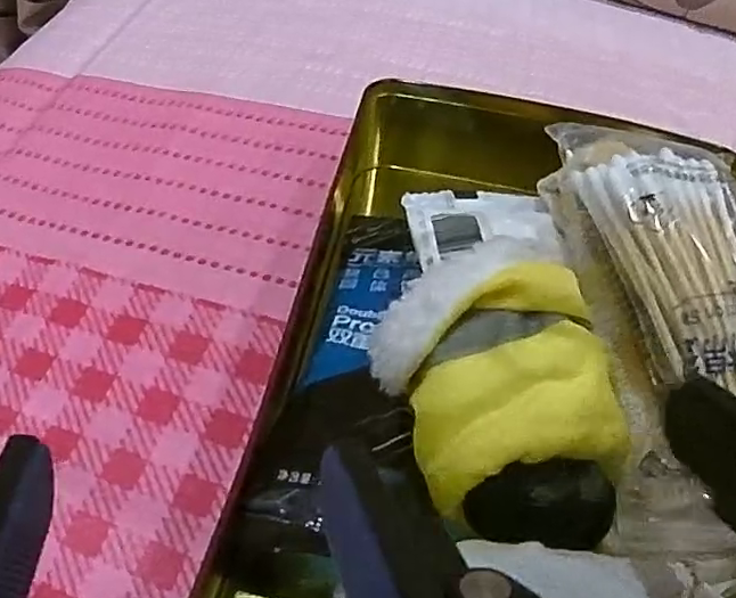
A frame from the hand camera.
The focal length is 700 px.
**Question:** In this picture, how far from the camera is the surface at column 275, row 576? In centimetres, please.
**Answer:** 18.0

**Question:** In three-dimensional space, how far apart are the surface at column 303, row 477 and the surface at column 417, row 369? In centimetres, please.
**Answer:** 4.0

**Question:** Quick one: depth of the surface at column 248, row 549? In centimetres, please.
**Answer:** 16.1

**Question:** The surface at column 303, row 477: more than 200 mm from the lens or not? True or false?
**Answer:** false

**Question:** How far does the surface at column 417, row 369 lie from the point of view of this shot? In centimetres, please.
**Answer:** 16.2

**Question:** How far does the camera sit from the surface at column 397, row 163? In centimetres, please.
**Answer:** 30.8

